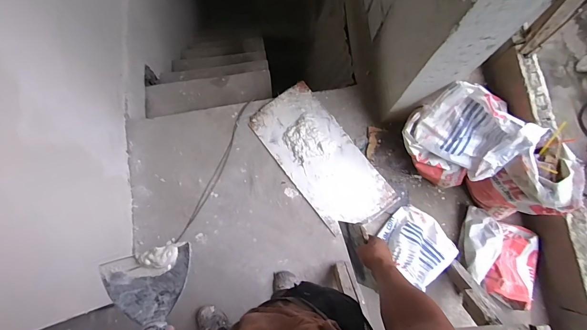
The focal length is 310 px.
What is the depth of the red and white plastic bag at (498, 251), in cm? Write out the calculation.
Edges: (468, 206), (528, 309)
Actual size ≈ 53.2 cm
Apparent size = √((528 − 468)² + (309 − 206)²) = 119 px
Depth = focal length × actual size ÷ apparent size = 310 × 53.2 ÷ 119 = 138.6 cm
